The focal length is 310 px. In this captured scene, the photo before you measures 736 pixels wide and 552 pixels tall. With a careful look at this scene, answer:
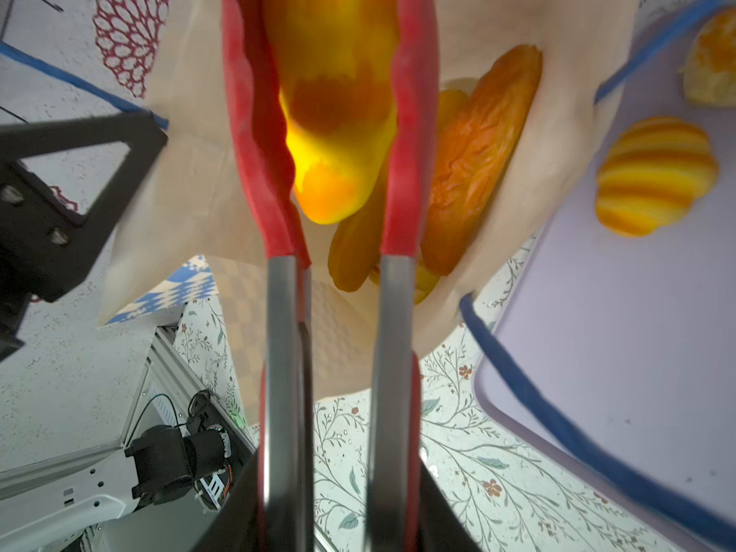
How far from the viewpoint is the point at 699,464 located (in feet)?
0.86

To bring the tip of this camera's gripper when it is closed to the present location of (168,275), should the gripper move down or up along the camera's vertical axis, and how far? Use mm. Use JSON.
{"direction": "up", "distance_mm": 48}

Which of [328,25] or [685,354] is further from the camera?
[685,354]

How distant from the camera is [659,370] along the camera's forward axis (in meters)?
0.28

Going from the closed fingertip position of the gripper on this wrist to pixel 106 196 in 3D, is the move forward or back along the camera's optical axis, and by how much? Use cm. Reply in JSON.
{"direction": "forward", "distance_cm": 3.8}

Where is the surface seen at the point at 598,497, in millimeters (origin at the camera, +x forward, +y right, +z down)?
(289, 193, 177)

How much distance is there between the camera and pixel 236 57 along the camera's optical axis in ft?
0.24

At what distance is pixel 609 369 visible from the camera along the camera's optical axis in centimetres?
29.2

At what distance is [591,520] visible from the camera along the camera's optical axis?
29.0 cm

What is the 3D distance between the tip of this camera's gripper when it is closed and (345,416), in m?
0.34

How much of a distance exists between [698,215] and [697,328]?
84 mm

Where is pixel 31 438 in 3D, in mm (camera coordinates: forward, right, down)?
(535, -650, 295)

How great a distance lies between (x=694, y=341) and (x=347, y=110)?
0.33 m

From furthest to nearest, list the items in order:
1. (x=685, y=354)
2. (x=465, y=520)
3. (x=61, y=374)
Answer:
(x=61, y=374) → (x=465, y=520) → (x=685, y=354)

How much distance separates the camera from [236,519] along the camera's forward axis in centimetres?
5.9

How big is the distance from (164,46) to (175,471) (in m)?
0.45

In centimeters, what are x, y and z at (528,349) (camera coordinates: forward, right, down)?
(32.0, 15.4, 6.7)

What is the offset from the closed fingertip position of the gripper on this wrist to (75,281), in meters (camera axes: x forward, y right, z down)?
(0.033, -0.123, -0.046)

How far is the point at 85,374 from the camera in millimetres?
574

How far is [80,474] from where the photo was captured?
32.7 cm

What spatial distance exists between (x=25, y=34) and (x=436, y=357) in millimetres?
657

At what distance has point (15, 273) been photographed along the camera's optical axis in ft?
0.37

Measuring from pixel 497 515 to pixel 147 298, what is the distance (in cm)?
36.0

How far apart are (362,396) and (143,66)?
605mm

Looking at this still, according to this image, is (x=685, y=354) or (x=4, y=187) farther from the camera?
(x=685, y=354)

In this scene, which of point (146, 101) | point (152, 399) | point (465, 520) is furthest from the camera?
point (152, 399)

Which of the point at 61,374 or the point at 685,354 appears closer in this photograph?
the point at 685,354
